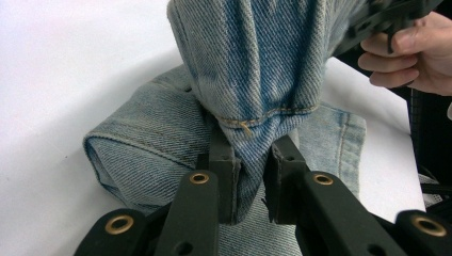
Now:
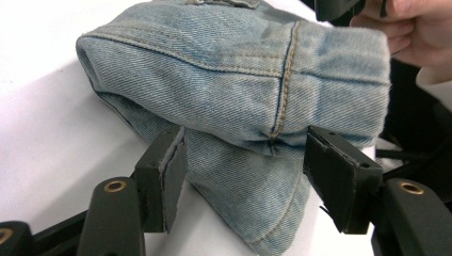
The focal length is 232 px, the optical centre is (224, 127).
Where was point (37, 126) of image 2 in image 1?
[28, 233]
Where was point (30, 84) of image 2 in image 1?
[27, 178]
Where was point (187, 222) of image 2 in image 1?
out of view
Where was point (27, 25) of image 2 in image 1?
[34, 107]
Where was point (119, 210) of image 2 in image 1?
on the gripper
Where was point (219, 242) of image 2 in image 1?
out of view
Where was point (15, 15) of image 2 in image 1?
[23, 98]
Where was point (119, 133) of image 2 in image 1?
hidden
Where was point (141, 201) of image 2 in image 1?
on the gripper
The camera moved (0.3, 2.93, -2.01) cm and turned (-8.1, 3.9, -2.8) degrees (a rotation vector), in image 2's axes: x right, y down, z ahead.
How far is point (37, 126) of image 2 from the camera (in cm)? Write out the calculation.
Same point in image 1: (28, 233)
Lens distortion: small
Without the rotation = (28, 233) rotated by (8.1, -3.9, 2.8) degrees = (6, 191)
Disparity in y = 191 − 126 = 65 px
Pixels from centre = 191 − 127 = 64 px
Depth = (focal length × move down − pixels from centre × move ahead) / disparity = (232 × 2.93 − 64 × (-2.01)) / 65 = (679.76 − (-128.64)) / 65 = 808.4 / 65 = 12.4 cm
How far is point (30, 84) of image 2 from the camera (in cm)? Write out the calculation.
Same point in image 1: (27, 178)
Lens distortion: small
Without the rotation = (27, 178) rotated by (8.1, -3.9, 2.8) degrees = (1, 136)
Disparity in y = 136 − 84 = 52 px
Pixels from centre = 136 − 127 = 9 px
Depth = (focal length × move down − pixels from centre × move ahead) / disparity = (232 × 2.93 − 9 × (-2.01)) / 52 = (679.76 − (-18.09)) / 52 = 697.85 / 52 = 13.4 cm
